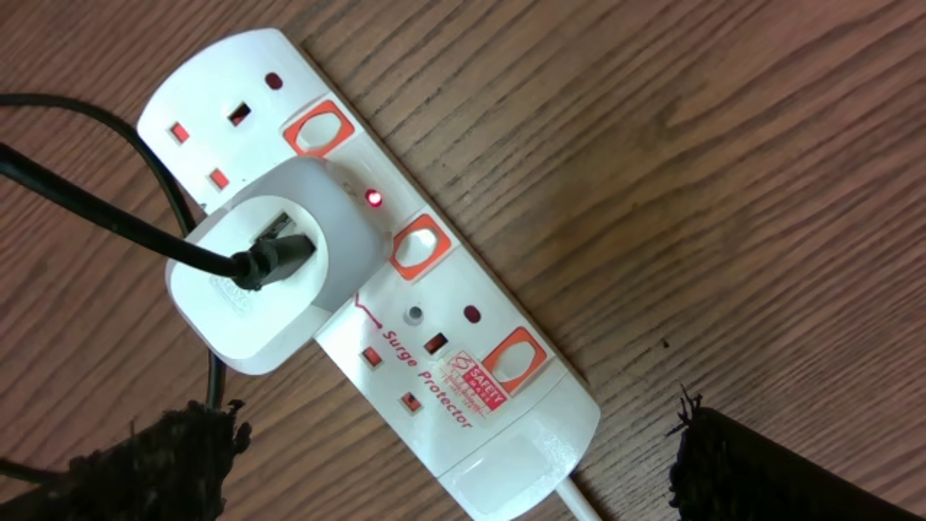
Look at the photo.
### What's the z-distance of the socket strip located at x=463, y=361 from the camera? Use metres. Roughly is fine.
About 0.17 metres

### Is the white adapter located at x=261, y=326 positioned to the left or right of the gripper in this frame?
Left

### Give the along-axis distance from the fingertip plane to the white adapter located at x=261, y=326. Use metres. Roughly is fine.
About 0.05 metres

